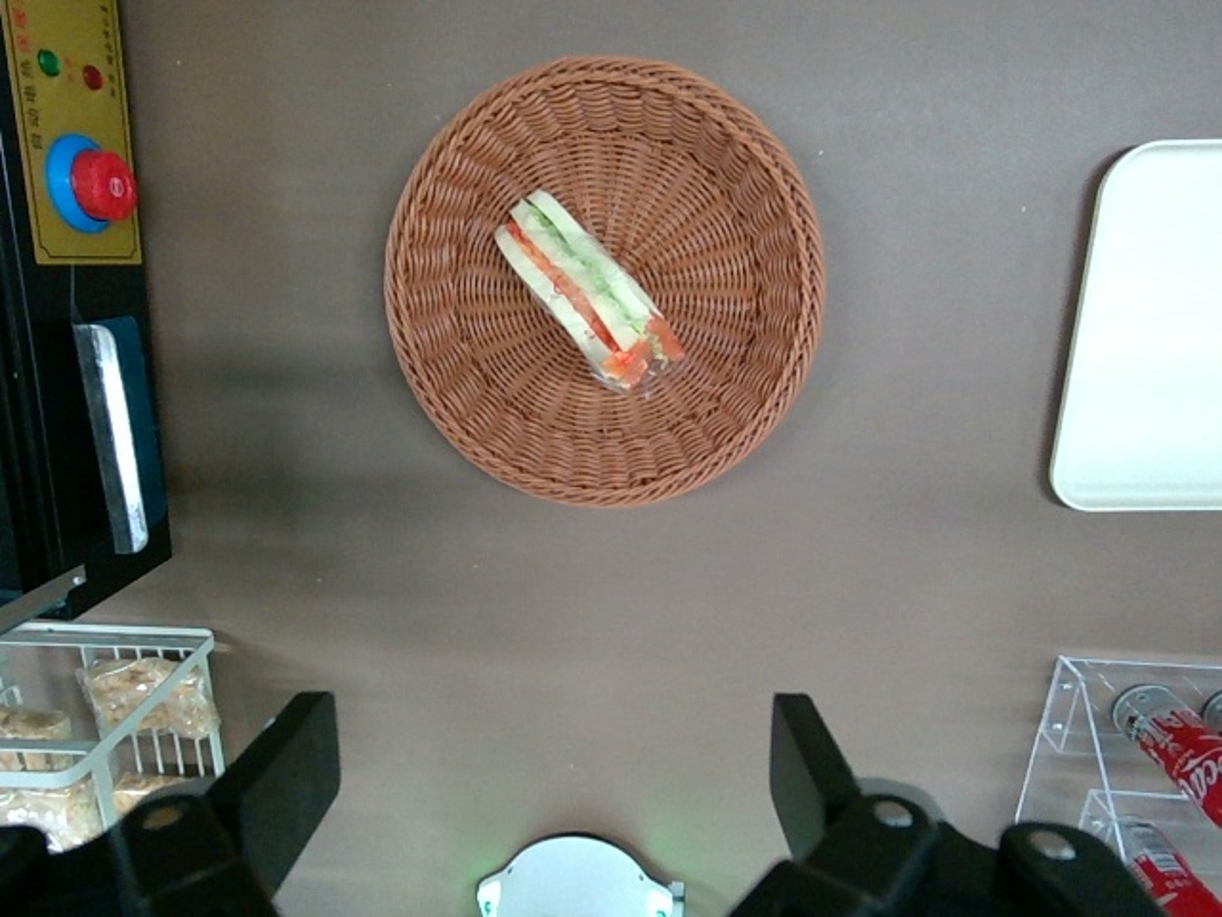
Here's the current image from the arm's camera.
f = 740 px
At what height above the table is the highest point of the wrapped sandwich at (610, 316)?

12.2 cm

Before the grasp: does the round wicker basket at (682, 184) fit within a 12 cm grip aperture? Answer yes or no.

No

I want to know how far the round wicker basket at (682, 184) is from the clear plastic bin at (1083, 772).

61.1 cm

